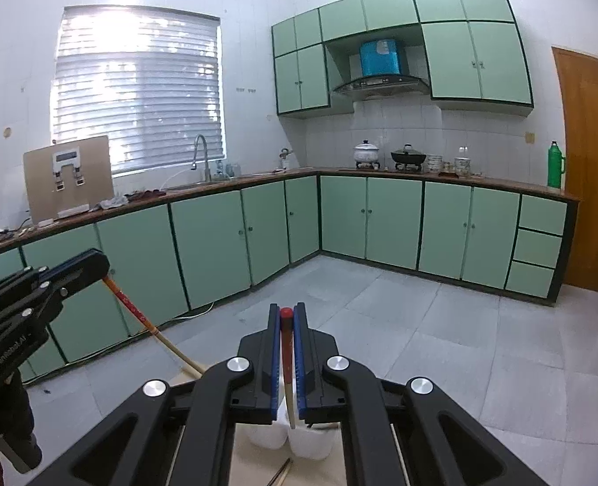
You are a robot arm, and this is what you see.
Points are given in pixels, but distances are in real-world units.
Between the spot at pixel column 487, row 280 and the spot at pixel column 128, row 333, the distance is 2.38 metres.
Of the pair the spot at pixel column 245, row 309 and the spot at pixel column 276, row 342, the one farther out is the spot at pixel column 245, row 309.
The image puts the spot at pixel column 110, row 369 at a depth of 1.07 metres.
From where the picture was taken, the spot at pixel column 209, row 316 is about 1.63 metres away.
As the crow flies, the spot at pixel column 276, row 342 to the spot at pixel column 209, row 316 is 1.69 metres.
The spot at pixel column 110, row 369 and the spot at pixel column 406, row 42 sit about 3.22 metres from each other.
